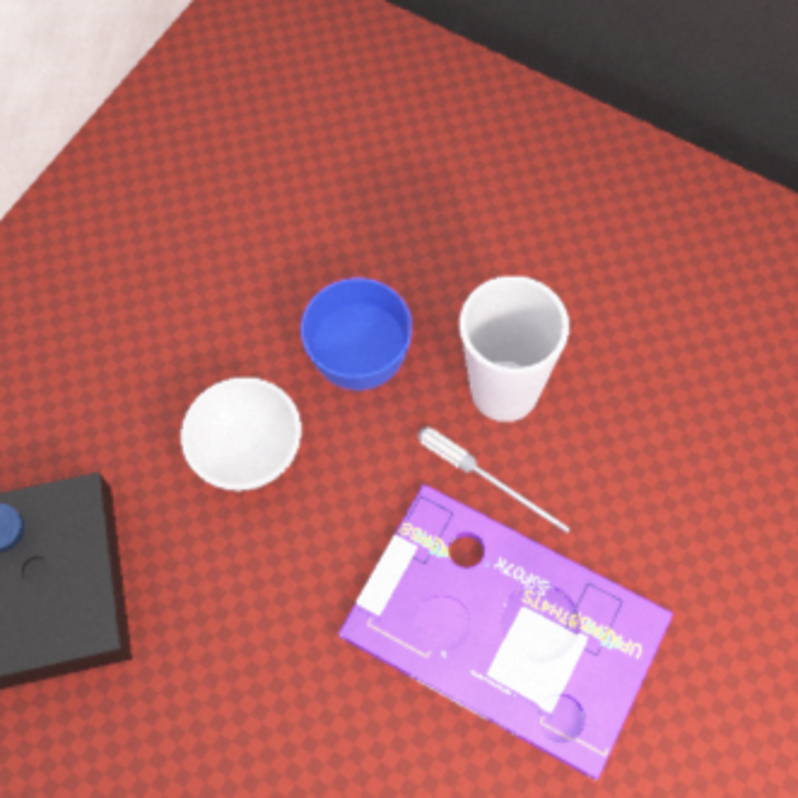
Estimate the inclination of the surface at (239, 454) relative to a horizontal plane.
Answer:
0°
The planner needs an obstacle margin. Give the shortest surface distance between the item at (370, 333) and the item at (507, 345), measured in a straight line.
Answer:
4.8cm
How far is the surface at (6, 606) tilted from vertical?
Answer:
90°
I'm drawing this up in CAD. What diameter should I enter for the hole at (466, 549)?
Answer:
2.7cm
